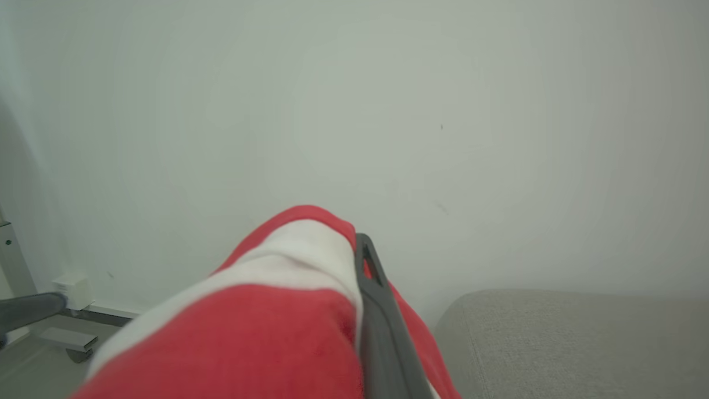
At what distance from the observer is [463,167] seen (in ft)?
1.815

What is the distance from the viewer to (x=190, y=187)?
665mm

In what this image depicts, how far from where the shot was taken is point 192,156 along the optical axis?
64.4 cm

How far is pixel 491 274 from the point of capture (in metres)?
0.595

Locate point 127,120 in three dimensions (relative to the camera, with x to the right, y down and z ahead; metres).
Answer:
(-0.526, -0.184, 0.651)

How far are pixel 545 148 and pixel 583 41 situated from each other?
0.178m

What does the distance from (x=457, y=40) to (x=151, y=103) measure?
64.3 cm

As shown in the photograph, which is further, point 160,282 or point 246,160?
point 160,282

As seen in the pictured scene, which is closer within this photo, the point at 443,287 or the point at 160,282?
the point at 443,287

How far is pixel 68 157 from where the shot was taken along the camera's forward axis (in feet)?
2.313

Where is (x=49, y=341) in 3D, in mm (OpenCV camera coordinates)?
(-804, 369, 662)

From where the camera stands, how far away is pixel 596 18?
457 millimetres

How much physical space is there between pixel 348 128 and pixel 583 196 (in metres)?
0.470

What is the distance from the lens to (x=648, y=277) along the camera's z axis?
536 millimetres

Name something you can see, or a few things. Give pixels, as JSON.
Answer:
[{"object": "clothing", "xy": [233, 347]}]

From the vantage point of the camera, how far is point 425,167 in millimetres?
566

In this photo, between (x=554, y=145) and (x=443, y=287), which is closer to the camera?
(x=554, y=145)

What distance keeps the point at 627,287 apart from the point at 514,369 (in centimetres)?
46.0
